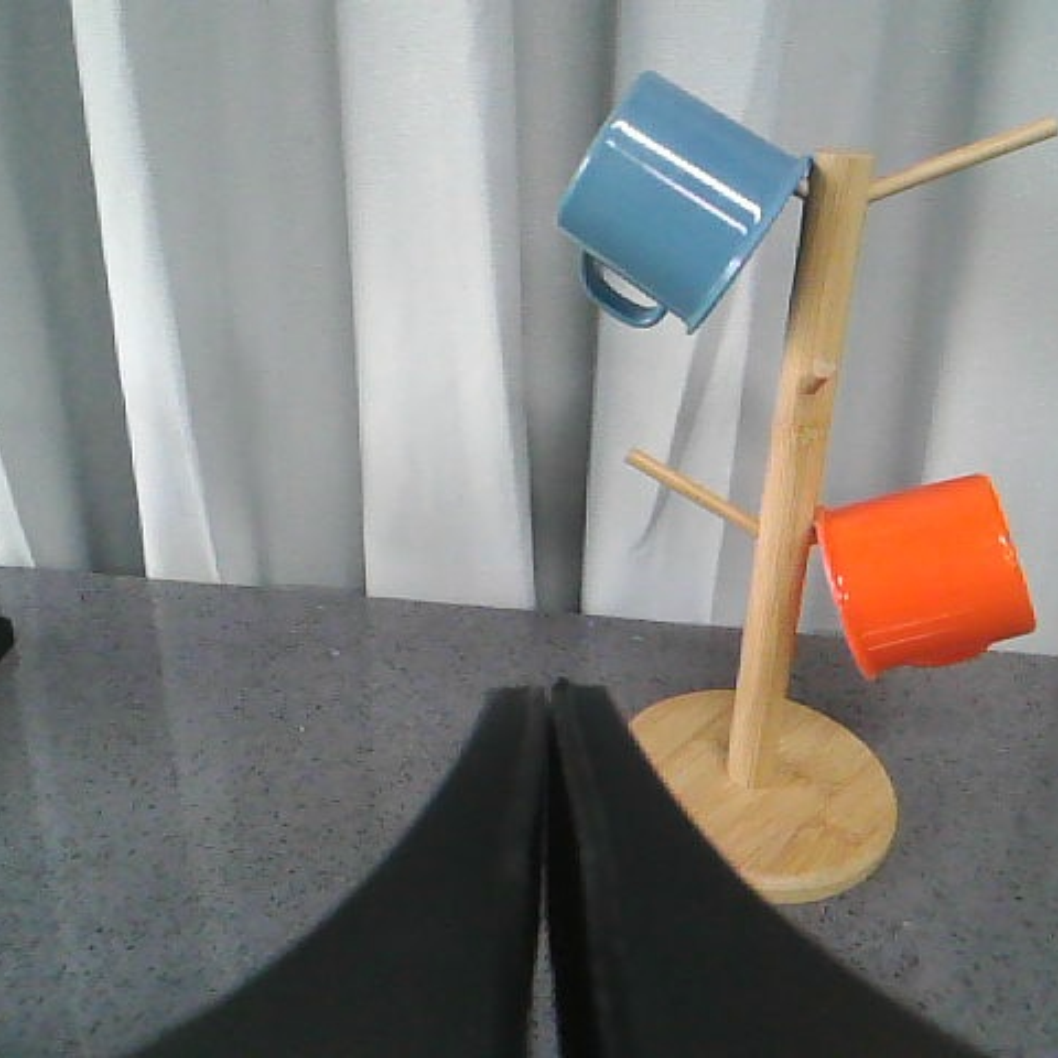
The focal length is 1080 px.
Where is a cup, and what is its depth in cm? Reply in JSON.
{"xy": [675, 192], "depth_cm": 37.0}
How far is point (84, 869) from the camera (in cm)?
45.6
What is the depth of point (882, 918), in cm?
44.2
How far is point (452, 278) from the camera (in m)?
0.561
